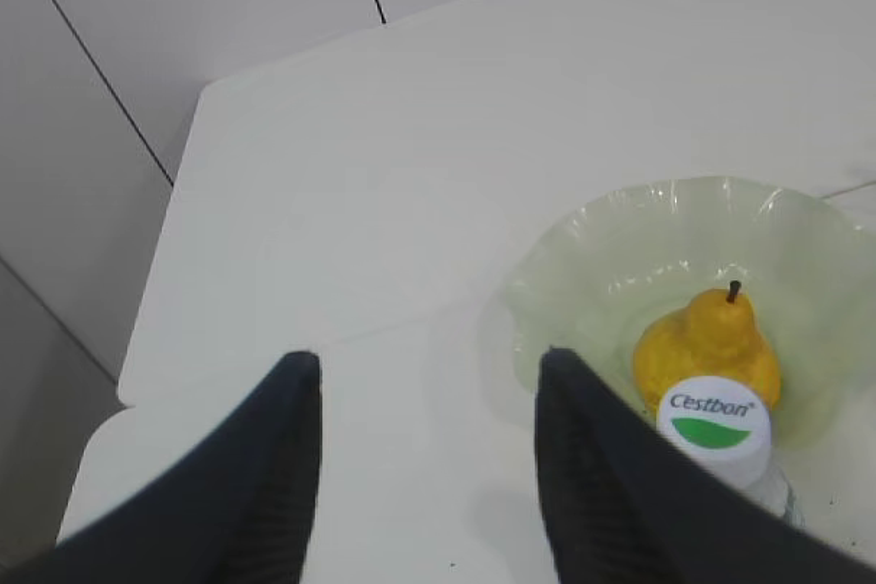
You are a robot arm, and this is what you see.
Operator: Judging by the photo, is the pear left of the gripper fingertips or right of them?
Options: right | left
Robot: right
Operator: quick one: does the bottle cap at column 713, row 418 have to move left or right to line up with the gripper?
Options: right | left
Robot: left
Operator: In the image, which vertical direction moves the gripper toward the bottle cap at column 713, row 418?
Options: down | up
Robot: down
Operator: Quick check: if the gripper pushes 20 centimeters straight ahead, do the fingertips go beyond the bottle cap at column 713, row 418?
Options: No | Yes
Robot: Yes
Operator: Does forward motion of 50 centimeters put the gripper's fingertips on the near side of the point level with the pear?
Options: No | Yes
Robot: No
